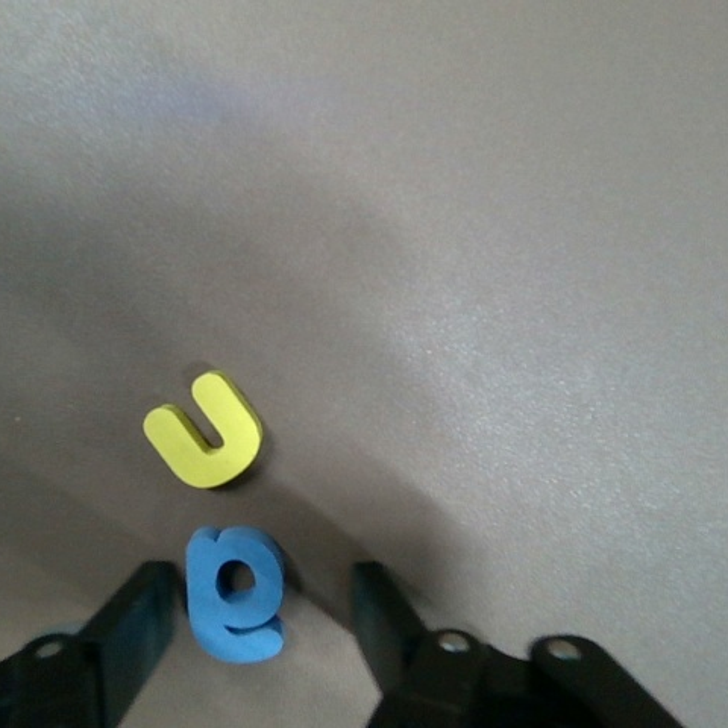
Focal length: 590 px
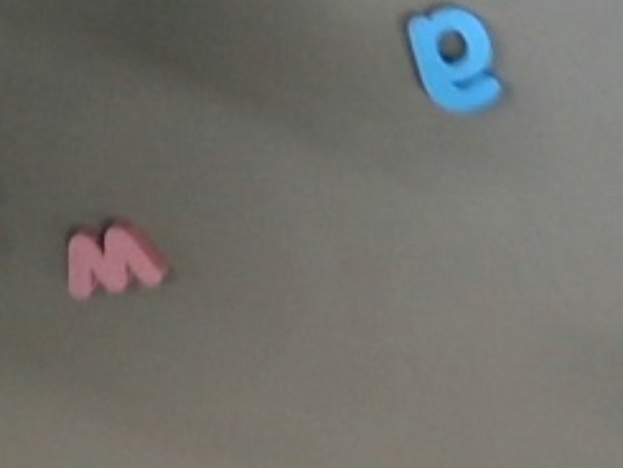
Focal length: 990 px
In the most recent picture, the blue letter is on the right.
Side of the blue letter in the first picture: left.
